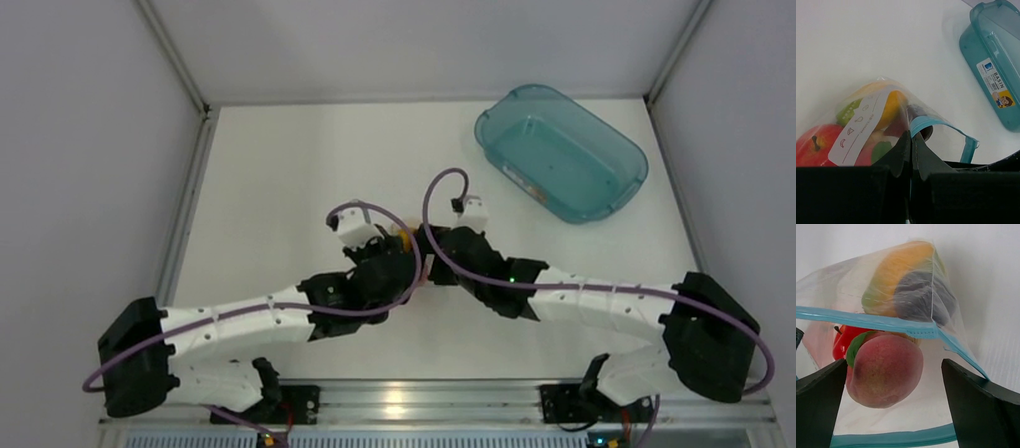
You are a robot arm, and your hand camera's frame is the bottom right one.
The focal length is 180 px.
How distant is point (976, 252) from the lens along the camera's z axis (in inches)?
8.70

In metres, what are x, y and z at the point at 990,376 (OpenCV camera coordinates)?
(0.094, 0.046, 0.211)

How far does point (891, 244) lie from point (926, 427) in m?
0.267

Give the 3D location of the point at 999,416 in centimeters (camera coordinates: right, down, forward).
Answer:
(3.5, 3.1, 7.0)

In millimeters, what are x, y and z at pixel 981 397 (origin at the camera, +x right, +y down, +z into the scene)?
(33, 28, 84)

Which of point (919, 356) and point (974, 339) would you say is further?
point (974, 339)

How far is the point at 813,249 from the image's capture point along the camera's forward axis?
356 mm

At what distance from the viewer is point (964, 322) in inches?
8.86

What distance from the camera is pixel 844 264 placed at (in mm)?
315

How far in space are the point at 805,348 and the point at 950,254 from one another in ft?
1.039

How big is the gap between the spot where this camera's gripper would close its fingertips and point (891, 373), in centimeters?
1.8

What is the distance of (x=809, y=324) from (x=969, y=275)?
0.291 m

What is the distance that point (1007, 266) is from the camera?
8.13 inches

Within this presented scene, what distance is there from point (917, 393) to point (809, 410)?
18.1cm

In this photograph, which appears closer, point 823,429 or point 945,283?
point 823,429

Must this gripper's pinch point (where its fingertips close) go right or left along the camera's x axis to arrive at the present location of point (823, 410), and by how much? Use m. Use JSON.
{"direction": "left", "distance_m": 0.036}

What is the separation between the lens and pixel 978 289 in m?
0.219

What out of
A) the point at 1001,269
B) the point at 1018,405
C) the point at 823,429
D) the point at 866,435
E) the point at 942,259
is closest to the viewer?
the point at 1018,405

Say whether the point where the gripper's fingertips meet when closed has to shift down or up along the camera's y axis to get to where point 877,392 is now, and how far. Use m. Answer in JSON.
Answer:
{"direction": "down", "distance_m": 0.019}

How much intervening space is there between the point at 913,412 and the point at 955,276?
18.8 centimetres

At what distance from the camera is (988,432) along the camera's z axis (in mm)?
78

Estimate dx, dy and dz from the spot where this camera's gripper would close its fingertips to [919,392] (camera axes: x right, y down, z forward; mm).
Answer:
(27, 55, 99)

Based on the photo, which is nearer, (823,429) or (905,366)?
(823,429)

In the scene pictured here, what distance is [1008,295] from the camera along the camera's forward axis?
20.5 centimetres

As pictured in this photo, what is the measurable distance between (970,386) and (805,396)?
0.080 metres

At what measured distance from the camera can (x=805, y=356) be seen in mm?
359

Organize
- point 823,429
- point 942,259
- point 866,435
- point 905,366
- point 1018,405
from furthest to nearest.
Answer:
point 866,435, point 942,259, point 905,366, point 823,429, point 1018,405
